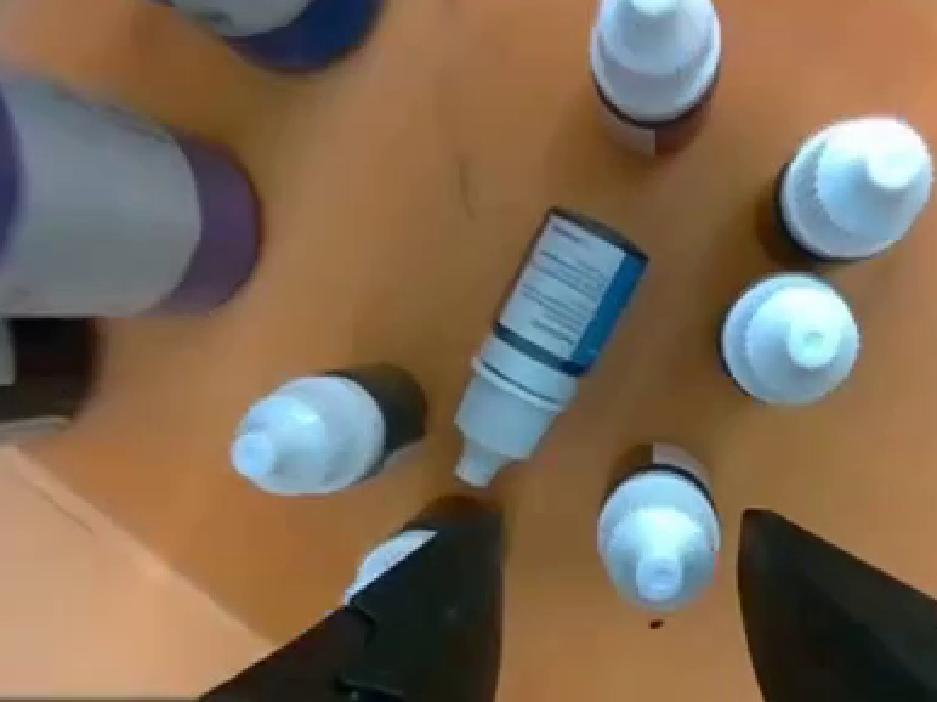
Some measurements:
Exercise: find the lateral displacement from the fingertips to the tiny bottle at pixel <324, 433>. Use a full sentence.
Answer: Laterally, the tiny bottle at pixel <324, 433> lies away from the gripper tips by 4 cm left.
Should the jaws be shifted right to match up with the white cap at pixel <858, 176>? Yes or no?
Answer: Yes.
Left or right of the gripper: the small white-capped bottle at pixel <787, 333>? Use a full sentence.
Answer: To bring the tool in line with the small white-capped bottle at pixel <787, 333>, nudge it right.
